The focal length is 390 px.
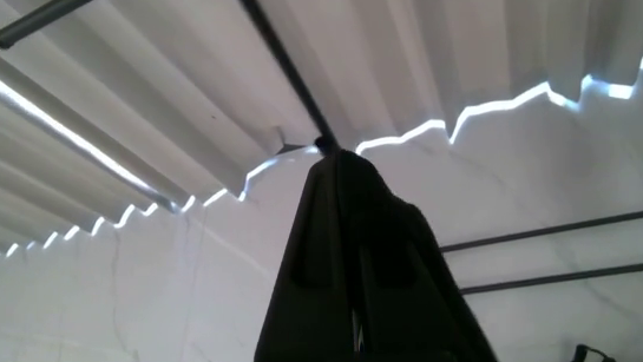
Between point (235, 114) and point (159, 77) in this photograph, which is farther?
point (235, 114)

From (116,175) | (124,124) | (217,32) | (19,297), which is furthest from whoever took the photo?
(19,297)

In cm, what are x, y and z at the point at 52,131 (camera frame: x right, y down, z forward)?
(-97.2, -17.9, 133.3)

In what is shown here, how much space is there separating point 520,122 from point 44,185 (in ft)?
6.233

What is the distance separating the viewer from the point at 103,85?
119.7 centimetres

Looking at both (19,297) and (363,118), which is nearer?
(363,118)

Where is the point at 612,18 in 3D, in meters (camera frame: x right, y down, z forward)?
(0.838, -0.470, 1.124)

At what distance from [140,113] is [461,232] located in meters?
1.138

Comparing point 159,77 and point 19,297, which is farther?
point 19,297

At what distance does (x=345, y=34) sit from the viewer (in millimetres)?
1179

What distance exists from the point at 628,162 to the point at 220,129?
1.363 metres

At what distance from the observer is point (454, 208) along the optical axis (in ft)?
4.154

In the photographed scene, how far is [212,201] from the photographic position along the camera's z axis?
1.677m

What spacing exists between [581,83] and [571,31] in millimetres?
207

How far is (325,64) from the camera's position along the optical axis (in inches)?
50.15

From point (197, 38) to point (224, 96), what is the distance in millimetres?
255

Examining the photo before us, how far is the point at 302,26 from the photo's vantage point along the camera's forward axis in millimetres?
1142

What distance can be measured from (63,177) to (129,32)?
801mm

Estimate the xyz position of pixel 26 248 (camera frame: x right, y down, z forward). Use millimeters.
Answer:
(-1601, 366, 1998)

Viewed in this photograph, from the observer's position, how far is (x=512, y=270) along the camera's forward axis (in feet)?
3.626

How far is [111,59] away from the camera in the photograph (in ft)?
3.830

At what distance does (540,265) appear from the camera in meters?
1.085

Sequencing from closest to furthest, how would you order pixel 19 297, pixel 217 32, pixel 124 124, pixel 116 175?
pixel 217 32, pixel 124 124, pixel 116 175, pixel 19 297
